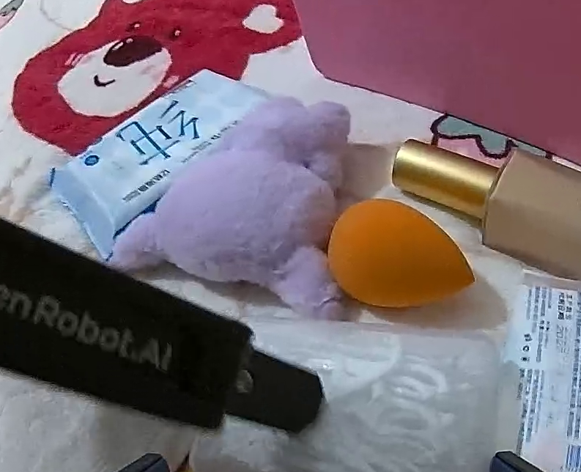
depth to the open pink box at (552, 35): 8 inches
depth to the purple plush at (244, 196): 8 inches
depth to the orange sponge at (390, 255): 7 inches
depth to the gold-capped foundation bottle at (522, 196): 8 inches
depth to the flat printed sachet at (570, 365): 6 inches
depth to the blue tissue pack at (156, 152): 11 inches
pixel (346, 1) distance to camera: 10 inches
estimated depth of pixel (191, 91): 12 inches
